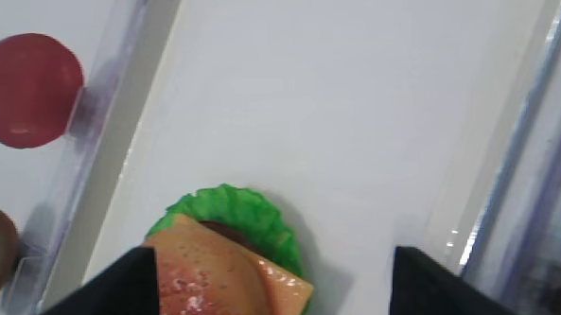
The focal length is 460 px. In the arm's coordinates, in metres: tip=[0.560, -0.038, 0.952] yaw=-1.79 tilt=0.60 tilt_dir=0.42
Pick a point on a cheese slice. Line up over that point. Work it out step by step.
Cheese slice: at (289, 293)
Where the gripper would land: (375, 248)
Gap right in the image ~ -0.035 m
Gap up in the image ~ -0.021 m
Image right, in the arm's axes = (cos(yaw), sin(yaw)) = (cos(-1.79), sin(-1.79)) = (-0.217, -0.976)
Image up, in the arm's axes = (-sin(yaw), cos(yaw)) = (0.976, -0.217)
Move = gap right * image right + gap up * image up = -0.035 * (-0.217, -0.976) + (-0.021) * (0.976, -0.217) = (-0.013, 0.039) m
Target = tip + move = (0.560, -0.038) + (-0.013, 0.039) = (0.547, 0.001) m
Distance to move = sqrt((-0.013)**2 + 0.039**2) = 0.041 m
Lined up before the move (within 0.02 m)? 0.041 >= 0.02, so no
